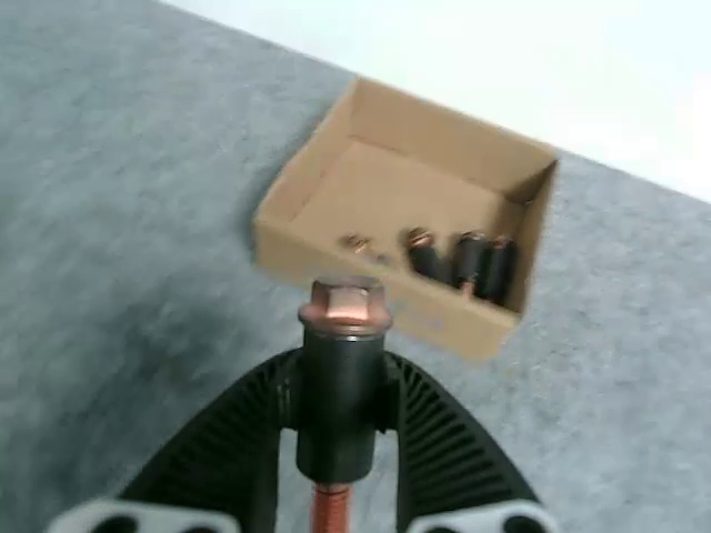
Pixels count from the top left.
Give me the range from the camera to the copper bolt located at 347,308. Give it in cm. -> 11.0 centimetres
does pixel 187,68 sit further than 20 centimetres away from the lens
Answer yes or no. -> yes
For pixel 619,99 and the black sleeve located at 336,405, which is farther from the camera? -> pixel 619,99
what's the real distance pixel 627,363 to the copper bolt located at 347,308
Give it in cm. -> 26.7 centimetres
What depth would a depth sensor at the camera report for pixel 110,383 (cm)? -> 26.0 centimetres
I need to know if pixel 106,449 is closer than 10 centimetres to the camera. Answer yes or no. -> no
From the camera, how far is pixel 627,363 (cm)? -> 31.3 centimetres
